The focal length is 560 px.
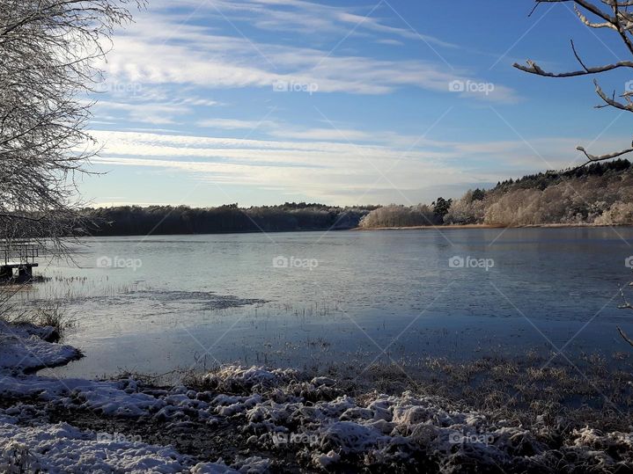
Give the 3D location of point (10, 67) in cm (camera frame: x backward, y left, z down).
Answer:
(-1056, 602, -334)

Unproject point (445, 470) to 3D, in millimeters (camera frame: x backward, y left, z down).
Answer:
(-6826, -1538, 2818)

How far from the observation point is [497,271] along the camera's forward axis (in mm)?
30443

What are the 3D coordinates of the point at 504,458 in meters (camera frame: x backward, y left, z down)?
(-7.08, -2.31, 2.75)

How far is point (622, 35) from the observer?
2.55 m

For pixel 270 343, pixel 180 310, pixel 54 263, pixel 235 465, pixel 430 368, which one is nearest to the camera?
pixel 235 465

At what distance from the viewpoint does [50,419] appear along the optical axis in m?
7.95

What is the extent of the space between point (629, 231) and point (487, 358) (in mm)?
70245

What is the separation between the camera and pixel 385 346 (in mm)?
13876

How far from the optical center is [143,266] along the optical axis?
1519 inches

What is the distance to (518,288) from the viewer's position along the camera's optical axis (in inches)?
927

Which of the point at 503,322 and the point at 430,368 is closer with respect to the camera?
the point at 430,368

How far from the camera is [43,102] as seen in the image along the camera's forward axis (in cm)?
1138

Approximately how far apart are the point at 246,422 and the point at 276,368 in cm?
288

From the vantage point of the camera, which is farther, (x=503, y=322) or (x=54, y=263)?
(x=54, y=263)

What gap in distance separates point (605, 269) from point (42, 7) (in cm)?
2772

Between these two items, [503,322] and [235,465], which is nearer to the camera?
[235,465]

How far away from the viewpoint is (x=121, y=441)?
22.9ft

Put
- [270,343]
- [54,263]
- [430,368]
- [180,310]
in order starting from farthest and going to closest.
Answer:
[54,263], [180,310], [270,343], [430,368]

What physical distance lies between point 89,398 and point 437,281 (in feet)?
65.7

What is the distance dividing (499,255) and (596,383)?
32.0 metres

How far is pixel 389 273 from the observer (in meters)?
30.6

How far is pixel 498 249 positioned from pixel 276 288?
93.0 ft
